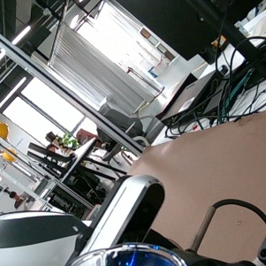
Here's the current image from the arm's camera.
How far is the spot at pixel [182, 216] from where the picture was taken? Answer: It's about 71 cm away.
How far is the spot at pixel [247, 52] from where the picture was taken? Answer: It's about 87 cm away.
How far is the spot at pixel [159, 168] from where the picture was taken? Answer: It's about 106 cm away.
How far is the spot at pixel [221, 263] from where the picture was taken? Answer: It's about 23 cm away.
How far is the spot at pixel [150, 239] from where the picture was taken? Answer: It's about 27 cm away.
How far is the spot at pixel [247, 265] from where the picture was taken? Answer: It's about 22 cm away.
